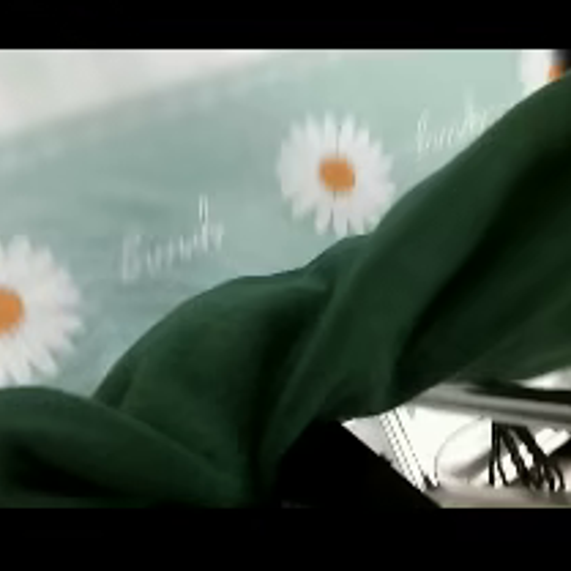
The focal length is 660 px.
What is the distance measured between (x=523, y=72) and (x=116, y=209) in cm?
44.9

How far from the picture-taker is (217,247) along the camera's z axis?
54.9cm

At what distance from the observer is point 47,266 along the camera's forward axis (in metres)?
0.49

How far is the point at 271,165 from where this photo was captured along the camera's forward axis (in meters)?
0.58

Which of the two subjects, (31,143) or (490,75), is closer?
(31,143)

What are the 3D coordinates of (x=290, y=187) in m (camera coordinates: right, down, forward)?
(0.005, -0.088, 0.587)

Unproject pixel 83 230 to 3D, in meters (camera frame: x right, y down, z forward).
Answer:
(-0.159, -0.043, 0.511)

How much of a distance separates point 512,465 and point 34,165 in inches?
19.67

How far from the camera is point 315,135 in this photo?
0.61m

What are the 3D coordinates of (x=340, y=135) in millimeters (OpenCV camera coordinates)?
(51, -141, 617)

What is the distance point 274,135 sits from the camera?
592 mm

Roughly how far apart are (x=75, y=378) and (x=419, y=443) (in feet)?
1.00

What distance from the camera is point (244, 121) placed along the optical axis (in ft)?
1.92

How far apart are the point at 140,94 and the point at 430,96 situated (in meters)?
0.29

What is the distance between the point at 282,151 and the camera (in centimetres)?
59.1

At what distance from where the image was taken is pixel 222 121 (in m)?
0.58

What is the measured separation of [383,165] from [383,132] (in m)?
0.03

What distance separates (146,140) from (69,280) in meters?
0.14

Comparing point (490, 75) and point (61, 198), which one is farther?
point (490, 75)

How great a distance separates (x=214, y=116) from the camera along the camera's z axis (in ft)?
1.89
